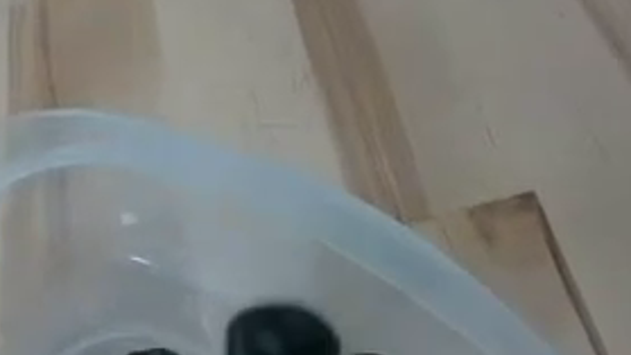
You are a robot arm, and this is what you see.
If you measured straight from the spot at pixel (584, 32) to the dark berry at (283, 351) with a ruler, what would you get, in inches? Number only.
4.8
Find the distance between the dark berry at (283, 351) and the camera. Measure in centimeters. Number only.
15.8
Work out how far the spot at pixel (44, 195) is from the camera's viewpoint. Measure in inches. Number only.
8.4
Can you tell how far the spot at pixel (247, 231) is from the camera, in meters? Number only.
0.195
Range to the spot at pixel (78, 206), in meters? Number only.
0.209
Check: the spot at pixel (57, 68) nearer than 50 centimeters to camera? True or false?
true
